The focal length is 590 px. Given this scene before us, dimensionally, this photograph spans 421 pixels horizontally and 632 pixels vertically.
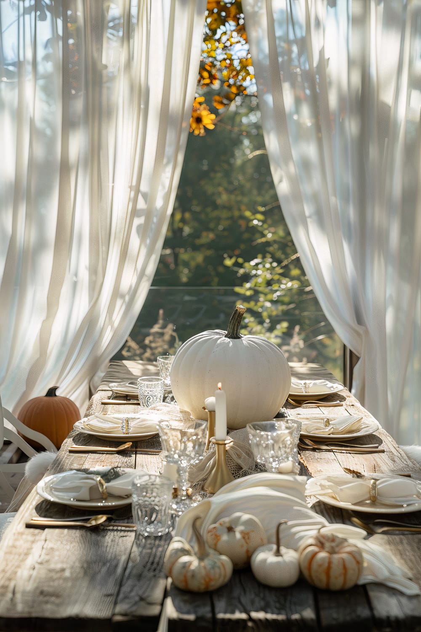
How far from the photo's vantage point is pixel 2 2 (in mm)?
2471

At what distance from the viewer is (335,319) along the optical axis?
2635 millimetres

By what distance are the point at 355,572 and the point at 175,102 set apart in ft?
7.32

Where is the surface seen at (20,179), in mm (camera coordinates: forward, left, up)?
(2514, 817, 585)

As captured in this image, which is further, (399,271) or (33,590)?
(399,271)

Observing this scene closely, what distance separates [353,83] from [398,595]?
7.59ft

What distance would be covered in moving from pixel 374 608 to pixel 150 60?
7.79 ft

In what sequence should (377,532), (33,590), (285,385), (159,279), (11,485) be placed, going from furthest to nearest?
(159,279), (11,485), (285,385), (377,532), (33,590)

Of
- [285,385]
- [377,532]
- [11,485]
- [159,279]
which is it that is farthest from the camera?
[159,279]

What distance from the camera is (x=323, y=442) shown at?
151cm

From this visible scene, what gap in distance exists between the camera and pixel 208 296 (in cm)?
302

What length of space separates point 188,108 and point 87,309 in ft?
3.26

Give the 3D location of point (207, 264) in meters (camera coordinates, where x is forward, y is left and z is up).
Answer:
(5.61, 0.03, 0.49)

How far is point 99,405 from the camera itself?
1877mm

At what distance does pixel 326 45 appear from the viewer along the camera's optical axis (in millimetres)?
2572

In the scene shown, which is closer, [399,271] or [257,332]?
[399,271]

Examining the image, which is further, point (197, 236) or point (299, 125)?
point (197, 236)

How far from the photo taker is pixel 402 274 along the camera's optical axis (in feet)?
8.56

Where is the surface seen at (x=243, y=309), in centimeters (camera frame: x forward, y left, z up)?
(160, -9, 2)

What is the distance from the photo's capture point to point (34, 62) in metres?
2.50

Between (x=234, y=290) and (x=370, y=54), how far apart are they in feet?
4.13

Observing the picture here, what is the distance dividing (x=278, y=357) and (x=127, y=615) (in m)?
0.96

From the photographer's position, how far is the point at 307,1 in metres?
2.54
